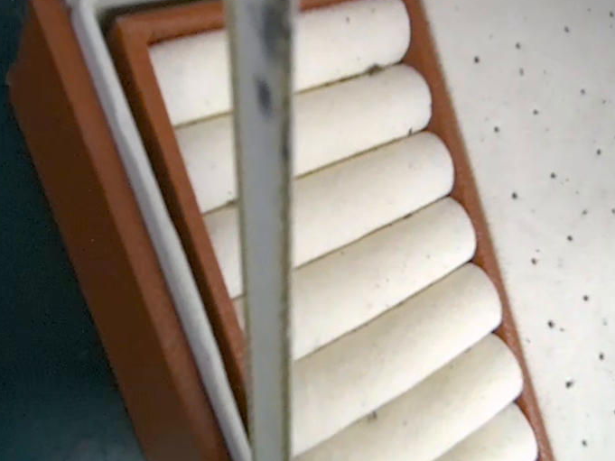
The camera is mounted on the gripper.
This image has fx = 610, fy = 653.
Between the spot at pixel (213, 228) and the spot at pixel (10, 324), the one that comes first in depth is the spot at pixel (213, 228).
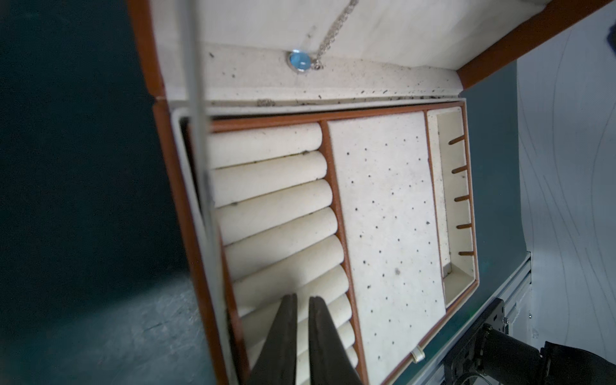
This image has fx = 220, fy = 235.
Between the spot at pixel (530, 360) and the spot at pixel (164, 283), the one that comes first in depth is the spot at pixel (164, 283).
